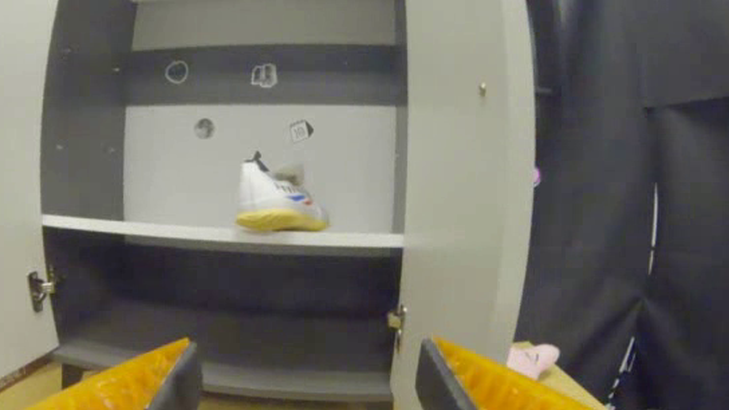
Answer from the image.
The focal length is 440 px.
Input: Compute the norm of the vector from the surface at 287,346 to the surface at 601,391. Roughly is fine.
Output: approximately 106 cm
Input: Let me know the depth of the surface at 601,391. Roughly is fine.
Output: approximately 104 cm
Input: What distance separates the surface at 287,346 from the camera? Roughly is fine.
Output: approximately 56 cm
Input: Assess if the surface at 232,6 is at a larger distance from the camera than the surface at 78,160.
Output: yes
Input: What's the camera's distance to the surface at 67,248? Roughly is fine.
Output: approximately 50 cm
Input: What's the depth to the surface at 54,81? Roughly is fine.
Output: approximately 45 cm
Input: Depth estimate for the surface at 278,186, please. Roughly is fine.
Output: approximately 45 cm
